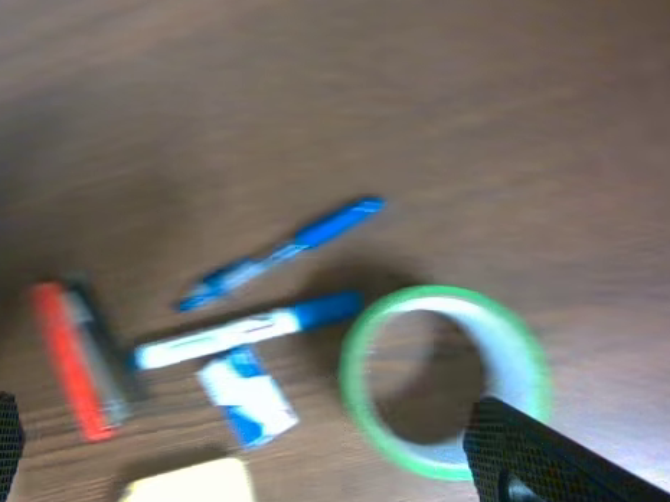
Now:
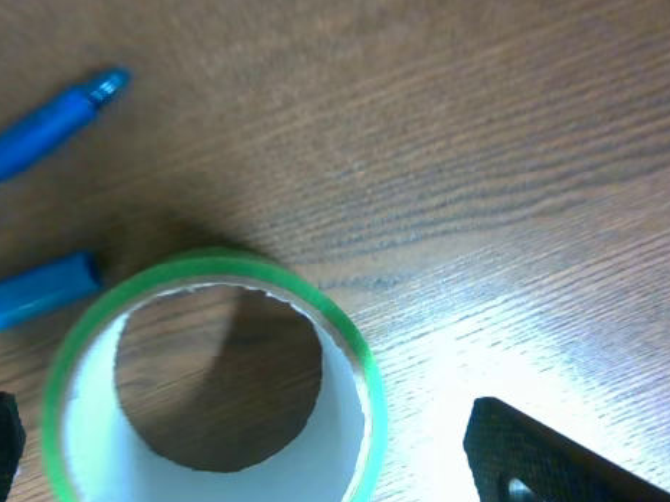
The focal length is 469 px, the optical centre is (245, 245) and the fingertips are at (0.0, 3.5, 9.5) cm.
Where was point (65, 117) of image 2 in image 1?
[347, 219]
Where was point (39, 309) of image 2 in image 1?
[323, 320]
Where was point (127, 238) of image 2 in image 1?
[375, 287]
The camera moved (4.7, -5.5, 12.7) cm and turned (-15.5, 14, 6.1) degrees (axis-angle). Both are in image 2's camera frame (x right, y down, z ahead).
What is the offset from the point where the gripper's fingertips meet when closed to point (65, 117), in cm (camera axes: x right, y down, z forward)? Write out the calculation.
Same point in image 1: (347, 219)
Lens distortion: small
Corrected for the turn = (347, 219) rotated by (15.5, -14, -6.1) degrees = (222, 83)
Shift in x = 222 - 65 = 157 px
Pixels from centre = 222 - 245 = -23 px
Depth = (focal length * move right - pixels from centre * move ahead) / shift = (469 * 4.7 - (-23) * 12.7) / 157 = (2204.3 - (-292.1)) / 157 = 2496.4 / 157 = 15.9 cm
Right of the camera = (x - centre x) * depth / focal length = (65 - 245) * 15.9 / 469 = -6.1 cm
Down from the camera = (y - centre y) * depth / focal length = (117 - 245) * 15.9 / 469 = -4.3 cm
From the fingertips = (right, down, depth) - fingertips = (-6.1, -4.3, 15.9) - (0.0, 3.5, 9.5) = (-6.1, -7.8, 6.4) cm
Between the fingers? no
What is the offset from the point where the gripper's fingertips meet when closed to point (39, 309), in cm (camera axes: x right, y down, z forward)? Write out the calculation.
Same point in image 1: (323, 320)
Lens distortion: small
Corrected for the turn = (323, 320) rotated by (15.5, -14, -6.1) degrees = (208, 189)
Shift in x = 208 - 39 = 169 px
Pixels from centre = 208 - 245 = -37 px
Depth = (focal length * move right - pixels from centre * move ahead) / shift = (469 * 4.7 - (-37) * 12.7) / 169 = (2204.3 - (-469.9)) / 169 = 2674.2 / 169 = 15.8 cm
Right of the camera = (x - centre x) * depth / focal length = (39 - 245) * 15.8 / 469 = -6.9 cm
Down from the camera = (y - centre y) * depth / focal length = (309 - 245) * 15.8 / 469 = 2.2 cm
From the fingertips = (right, down, depth) - fingertips = (-6.9, 2.2, 15.8) - (0.0, 3.5, 9.5) = (-6.9, -1.3, 6.3) cm
Between the fingers? no
